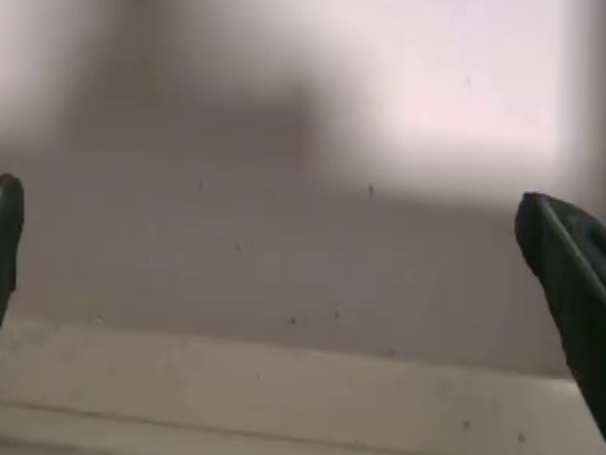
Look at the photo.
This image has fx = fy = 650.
the spot at pixel (x=126, y=138) distance from lens: 27.3 cm
the spot at pixel (x=425, y=4) z distance from camera: 29.8 cm
the spot at pixel (x=473, y=116) camera depth: 29.6 cm
